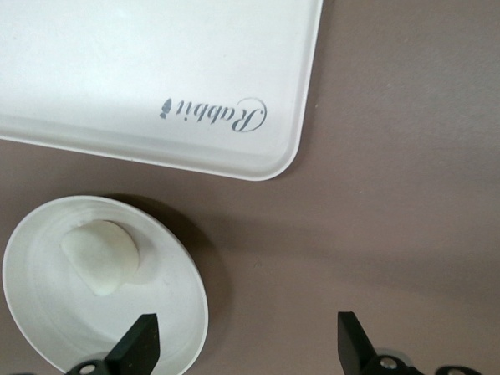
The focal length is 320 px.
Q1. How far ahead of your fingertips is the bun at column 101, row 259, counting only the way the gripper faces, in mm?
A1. Roughly 103 mm.

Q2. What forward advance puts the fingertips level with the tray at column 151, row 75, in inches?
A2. 4.4 in from the fingertips.

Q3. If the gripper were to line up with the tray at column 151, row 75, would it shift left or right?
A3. Left, that's it.

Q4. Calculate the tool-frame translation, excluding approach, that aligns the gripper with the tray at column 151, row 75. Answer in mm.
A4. Aligning the claw with the tray at column 151, row 75 in gripper coordinates takes 82 mm to the left and 149 mm up.

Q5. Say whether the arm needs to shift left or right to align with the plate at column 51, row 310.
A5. Left.

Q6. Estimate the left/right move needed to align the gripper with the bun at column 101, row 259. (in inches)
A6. 5.0 in to the left or so.

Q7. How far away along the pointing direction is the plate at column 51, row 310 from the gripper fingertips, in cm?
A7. That'd be 15.6 cm.

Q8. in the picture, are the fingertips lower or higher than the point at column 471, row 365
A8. In the picture, the fingertips appear higher than the point at column 471, row 365.

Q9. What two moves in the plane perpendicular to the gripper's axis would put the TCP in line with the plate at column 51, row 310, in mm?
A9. You'd move 209 mm to the left and 69 mm down.

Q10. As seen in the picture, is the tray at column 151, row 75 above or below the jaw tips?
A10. The tray at column 151, row 75 appears above the jaw tips in the picture.

